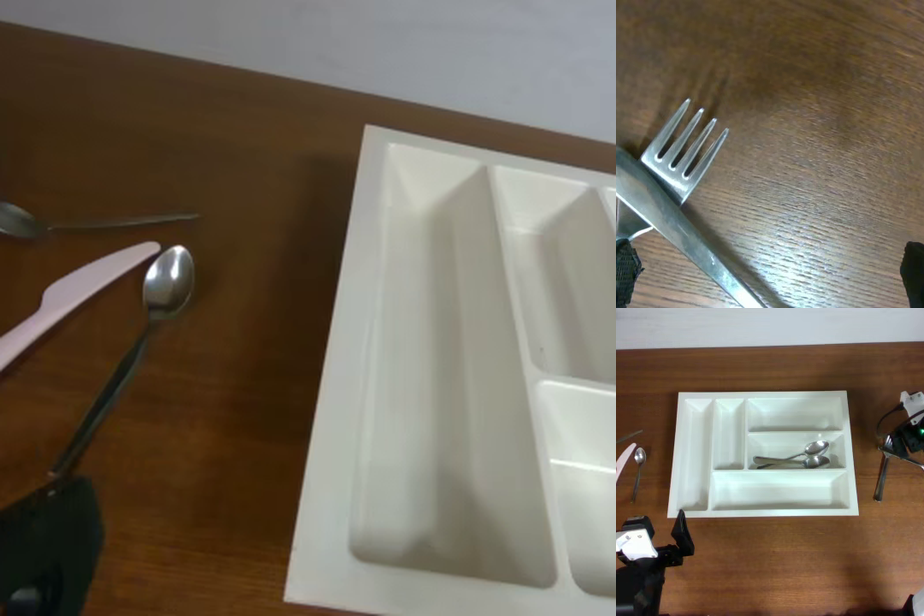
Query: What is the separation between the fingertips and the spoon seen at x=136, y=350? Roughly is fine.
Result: 23cm
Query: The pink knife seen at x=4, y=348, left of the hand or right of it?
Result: left
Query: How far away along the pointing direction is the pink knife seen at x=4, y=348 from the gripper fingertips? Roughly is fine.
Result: 16cm
